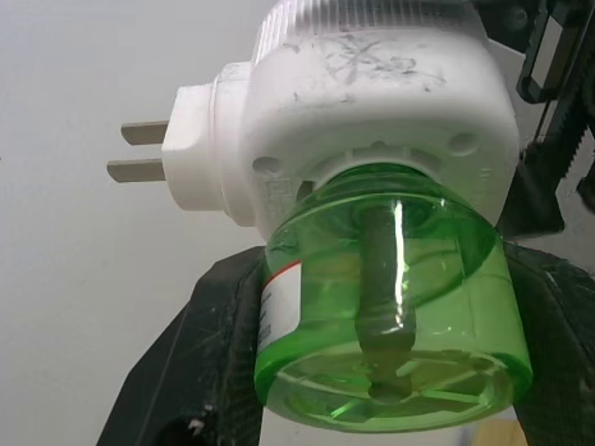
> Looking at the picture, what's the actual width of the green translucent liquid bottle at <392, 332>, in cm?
3.5 centimeters.
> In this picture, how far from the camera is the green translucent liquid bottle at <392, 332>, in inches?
2.5 inches.
